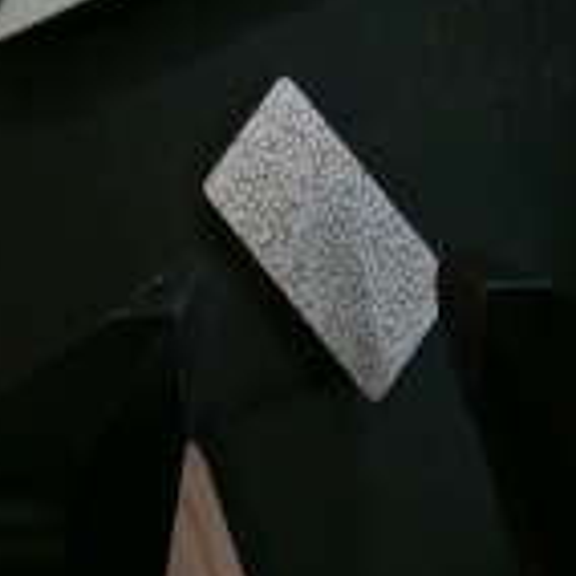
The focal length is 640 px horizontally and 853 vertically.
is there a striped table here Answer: No
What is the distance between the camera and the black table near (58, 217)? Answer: Approx. 213 millimeters
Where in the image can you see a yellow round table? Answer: Yellow round table not found
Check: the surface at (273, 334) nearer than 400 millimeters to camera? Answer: Yes
